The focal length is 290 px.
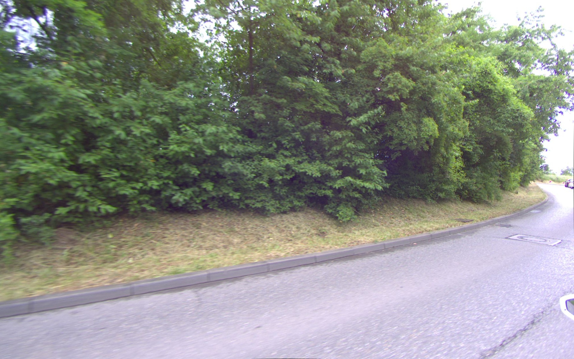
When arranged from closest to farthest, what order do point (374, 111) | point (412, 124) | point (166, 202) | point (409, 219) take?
point (166, 202) < point (374, 111) < point (412, 124) < point (409, 219)

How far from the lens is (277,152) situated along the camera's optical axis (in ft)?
25.6

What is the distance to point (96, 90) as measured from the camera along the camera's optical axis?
5994 millimetres

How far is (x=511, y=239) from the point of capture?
7.56 m

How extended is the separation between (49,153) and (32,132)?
21.8 inches

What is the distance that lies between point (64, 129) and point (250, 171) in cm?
380

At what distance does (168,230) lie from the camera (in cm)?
605

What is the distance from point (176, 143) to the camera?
20.6ft

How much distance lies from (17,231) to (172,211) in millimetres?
2564

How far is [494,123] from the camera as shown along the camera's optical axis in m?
13.0

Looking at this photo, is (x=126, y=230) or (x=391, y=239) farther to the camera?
(x=391, y=239)

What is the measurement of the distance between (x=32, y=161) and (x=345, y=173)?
24.6 ft

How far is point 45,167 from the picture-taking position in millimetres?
4743

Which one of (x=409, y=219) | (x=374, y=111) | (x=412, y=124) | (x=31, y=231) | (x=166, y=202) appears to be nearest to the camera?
(x=31, y=231)

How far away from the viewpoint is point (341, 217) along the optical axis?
8.00 metres

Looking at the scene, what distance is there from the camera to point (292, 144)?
8584 mm

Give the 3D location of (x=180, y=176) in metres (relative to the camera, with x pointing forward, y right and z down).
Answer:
(6.54, -2.42, -0.10)

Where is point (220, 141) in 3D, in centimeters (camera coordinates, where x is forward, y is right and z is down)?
(651, -152, -86)

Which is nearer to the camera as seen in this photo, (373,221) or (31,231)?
(31,231)

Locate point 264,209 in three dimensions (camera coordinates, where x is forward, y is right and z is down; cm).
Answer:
(757, -64, 70)

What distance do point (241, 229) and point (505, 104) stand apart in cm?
1252

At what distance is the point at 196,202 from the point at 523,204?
16.1m

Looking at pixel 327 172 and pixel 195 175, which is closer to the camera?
pixel 195 175
